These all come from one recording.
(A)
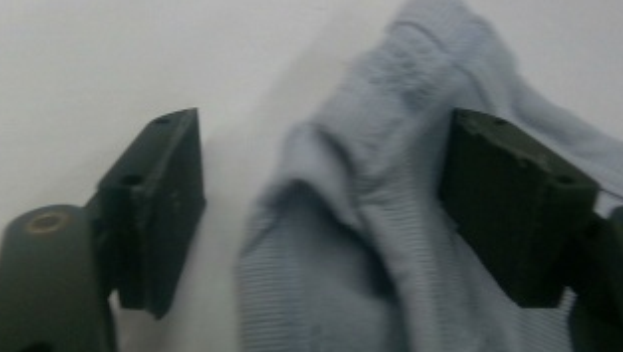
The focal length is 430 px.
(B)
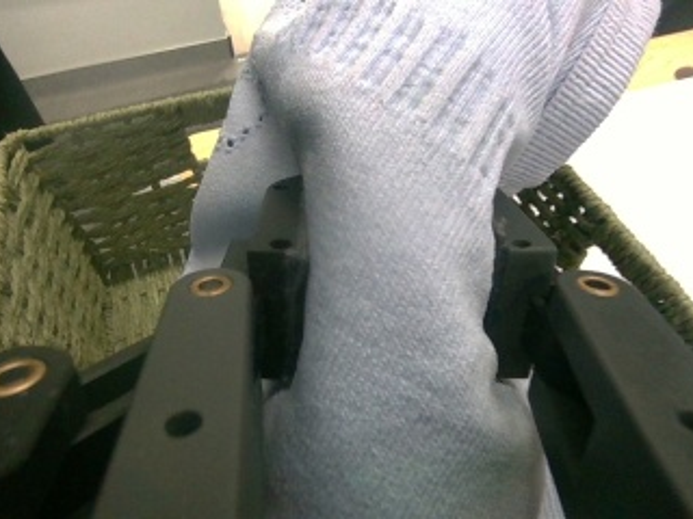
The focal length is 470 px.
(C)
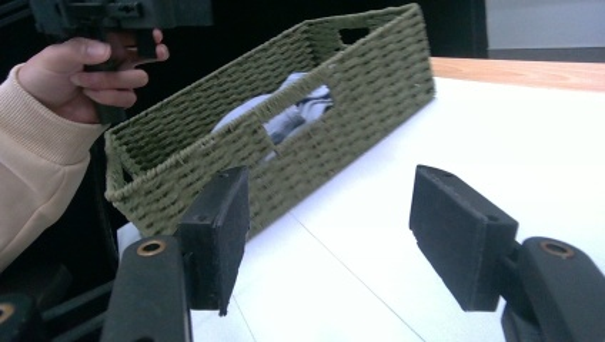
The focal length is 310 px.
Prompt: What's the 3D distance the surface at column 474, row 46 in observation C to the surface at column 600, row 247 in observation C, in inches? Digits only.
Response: 49.0

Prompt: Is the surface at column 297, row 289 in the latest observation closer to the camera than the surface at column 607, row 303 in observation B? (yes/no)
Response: No

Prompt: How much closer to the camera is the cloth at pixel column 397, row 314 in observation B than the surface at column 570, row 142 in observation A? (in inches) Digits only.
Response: 2.2

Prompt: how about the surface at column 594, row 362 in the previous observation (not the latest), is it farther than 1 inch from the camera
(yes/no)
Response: Yes

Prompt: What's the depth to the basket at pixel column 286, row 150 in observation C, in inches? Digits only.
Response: 12.5

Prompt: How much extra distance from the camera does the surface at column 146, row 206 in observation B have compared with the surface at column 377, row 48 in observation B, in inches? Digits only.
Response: 8.3

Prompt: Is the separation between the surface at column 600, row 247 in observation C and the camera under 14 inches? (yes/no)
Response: Yes

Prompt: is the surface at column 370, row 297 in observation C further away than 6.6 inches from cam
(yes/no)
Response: Yes

